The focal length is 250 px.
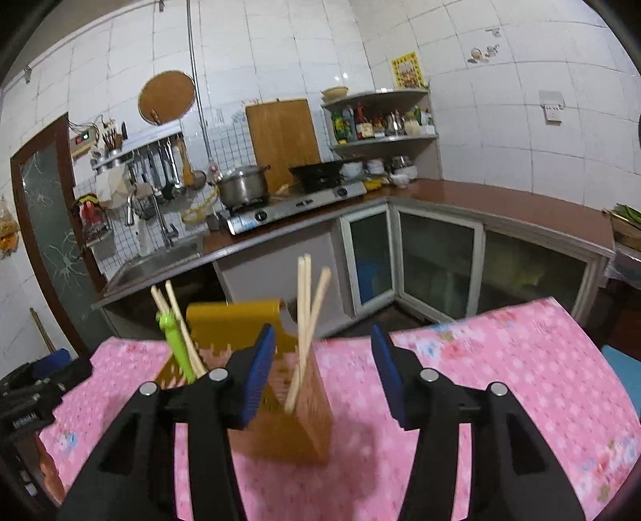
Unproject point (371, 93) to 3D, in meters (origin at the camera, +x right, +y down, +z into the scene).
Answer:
(0.315, -1.054, 1.250)

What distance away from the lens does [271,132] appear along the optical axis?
138.5 cm

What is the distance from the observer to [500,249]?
78.0 centimetres

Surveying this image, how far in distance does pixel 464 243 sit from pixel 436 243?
177mm

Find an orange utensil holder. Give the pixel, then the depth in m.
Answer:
[280, 425], 0.155 m

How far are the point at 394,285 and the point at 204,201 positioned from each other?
125.4cm

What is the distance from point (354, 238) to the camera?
4.002ft

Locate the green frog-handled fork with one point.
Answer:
[176, 344]

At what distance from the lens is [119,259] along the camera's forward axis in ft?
3.846

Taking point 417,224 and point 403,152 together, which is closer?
point 417,224

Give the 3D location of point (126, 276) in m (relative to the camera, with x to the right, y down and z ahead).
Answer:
(-0.940, 0.063, 0.920)

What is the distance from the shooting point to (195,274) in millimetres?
993

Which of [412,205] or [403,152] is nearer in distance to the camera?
[412,205]

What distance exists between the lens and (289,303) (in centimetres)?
122.3

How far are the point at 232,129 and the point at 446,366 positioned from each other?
5.123 ft

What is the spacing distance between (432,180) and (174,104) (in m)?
1.711

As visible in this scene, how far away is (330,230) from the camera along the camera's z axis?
120.8cm

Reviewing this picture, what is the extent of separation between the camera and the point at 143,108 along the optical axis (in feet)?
3.147

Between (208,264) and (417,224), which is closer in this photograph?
(208,264)
